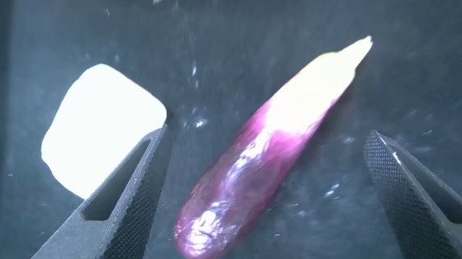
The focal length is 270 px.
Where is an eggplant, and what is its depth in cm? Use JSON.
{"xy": [231, 194], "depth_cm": 15.3}
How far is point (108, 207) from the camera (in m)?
0.081
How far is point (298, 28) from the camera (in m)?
0.172
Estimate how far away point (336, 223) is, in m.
0.183
